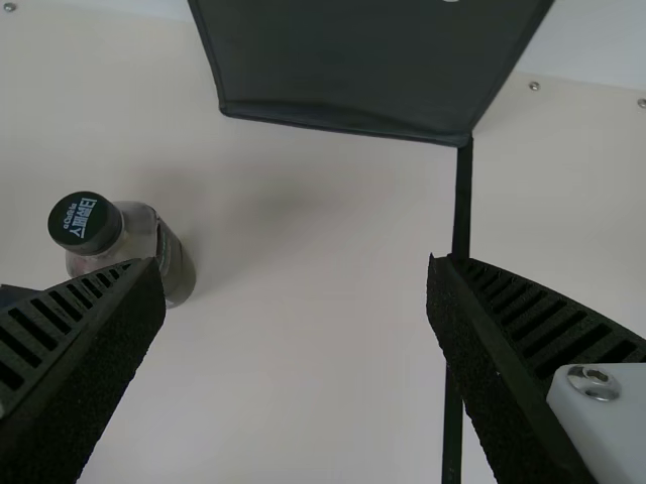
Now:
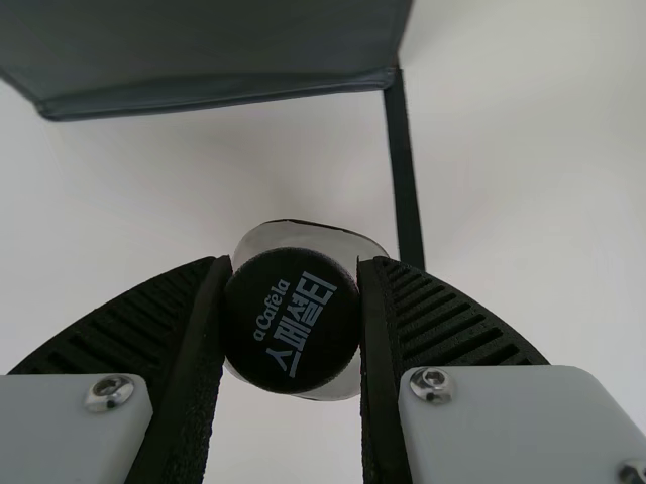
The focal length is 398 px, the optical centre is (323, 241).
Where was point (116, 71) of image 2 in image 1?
[294, 92]
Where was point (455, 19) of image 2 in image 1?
[516, 115]
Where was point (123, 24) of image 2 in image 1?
[322, 65]
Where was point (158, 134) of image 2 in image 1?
[297, 141]
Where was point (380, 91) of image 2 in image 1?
[455, 148]
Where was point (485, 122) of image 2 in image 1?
[527, 186]
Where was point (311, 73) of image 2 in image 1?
[415, 125]
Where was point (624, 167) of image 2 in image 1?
[623, 239]
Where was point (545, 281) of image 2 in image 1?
hidden
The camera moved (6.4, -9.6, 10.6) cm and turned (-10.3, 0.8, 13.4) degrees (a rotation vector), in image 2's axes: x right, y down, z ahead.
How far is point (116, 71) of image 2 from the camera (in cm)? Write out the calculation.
Match in image 1: (294, 92)
Lens distortion: small
Without the rotation = (294, 92) rotated by (10.3, -0.8, -13.4) degrees = (240, 17)
Shift in x = 240 - 116 = 124 px
Pixels from centre = 240 - 323 = -83 px
Depth = (focal length * move right - pixels from centre * move ahead) / shift = (398 * 6.4 - (-83) * 10.6) / 124 = (2547.2 - (-879.8)) / 124 = 3427 / 124 = 27.6 cm
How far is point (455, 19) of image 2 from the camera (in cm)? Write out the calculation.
Match in image 1: (516, 115)
Lens distortion: small
Without the rotation = (516, 115) rotated by (10.3, -0.8, -13.4) degrees = (480, -14)
Shift in y = -14 - 19 = -33 px
Pixels from centre = -14 - 241 = -255 px
Depth = (focal length * move down - pixels from centre * move ahead) / shift = (398 * (-9.6) - (-255) * 10.6) / (-33) = (-3820.8 - (-2703)) / (-33) = -1117.8 / (-33) = 33.9 cm
